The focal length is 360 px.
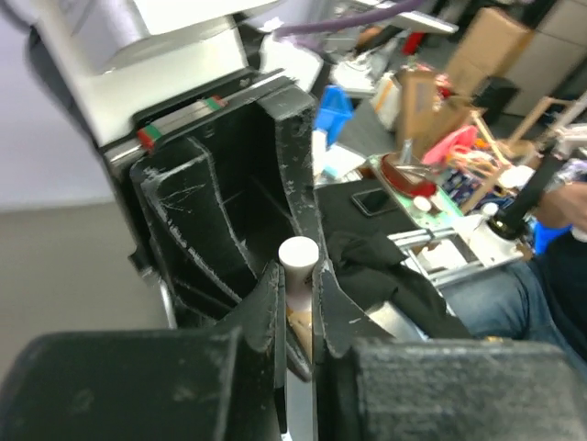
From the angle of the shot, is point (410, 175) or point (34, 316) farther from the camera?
point (410, 175)

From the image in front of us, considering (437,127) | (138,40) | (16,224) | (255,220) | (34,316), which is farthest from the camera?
(437,127)

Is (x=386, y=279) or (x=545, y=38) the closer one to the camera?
(x=386, y=279)

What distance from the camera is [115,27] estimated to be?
6.9 cm

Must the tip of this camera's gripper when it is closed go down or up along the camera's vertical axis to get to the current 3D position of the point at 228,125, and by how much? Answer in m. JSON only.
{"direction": "up", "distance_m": 0.051}

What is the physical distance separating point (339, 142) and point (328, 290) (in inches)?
101.76

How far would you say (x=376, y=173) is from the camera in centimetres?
160.8

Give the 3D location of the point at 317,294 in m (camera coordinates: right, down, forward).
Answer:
(0.006, 0.021, 0.104)

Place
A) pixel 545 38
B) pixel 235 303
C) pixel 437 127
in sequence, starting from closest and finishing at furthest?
pixel 235 303 < pixel 437 127 < pixel 545 38

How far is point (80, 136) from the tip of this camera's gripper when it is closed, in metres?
0.629

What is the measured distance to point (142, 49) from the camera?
3.06 inches

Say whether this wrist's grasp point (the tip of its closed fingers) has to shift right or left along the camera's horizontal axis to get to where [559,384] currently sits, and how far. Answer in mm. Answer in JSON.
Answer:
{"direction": "right", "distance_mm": 22}

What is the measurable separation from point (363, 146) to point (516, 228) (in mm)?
1895

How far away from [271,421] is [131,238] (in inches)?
25.78

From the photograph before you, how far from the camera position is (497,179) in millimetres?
2099

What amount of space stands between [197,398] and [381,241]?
755 millimetres

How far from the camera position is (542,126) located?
3.679 meters

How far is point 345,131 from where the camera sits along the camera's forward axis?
9.017 ft

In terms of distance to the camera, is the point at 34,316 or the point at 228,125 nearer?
the point at 228,125

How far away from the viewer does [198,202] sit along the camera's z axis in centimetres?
11.0

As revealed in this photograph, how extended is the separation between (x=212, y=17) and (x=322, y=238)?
0.103 metres

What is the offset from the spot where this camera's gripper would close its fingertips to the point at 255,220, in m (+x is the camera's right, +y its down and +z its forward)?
(-0.021, -0.020, 0.015)

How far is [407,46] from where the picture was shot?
13.418 feet

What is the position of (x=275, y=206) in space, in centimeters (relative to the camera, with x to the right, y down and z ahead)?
(-0.9, -0.6, 14.6)

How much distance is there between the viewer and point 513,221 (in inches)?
35.39

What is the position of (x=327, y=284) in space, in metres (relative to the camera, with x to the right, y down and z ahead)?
(0.009, 0.020, 0.112)

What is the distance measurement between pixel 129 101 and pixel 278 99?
47 mm
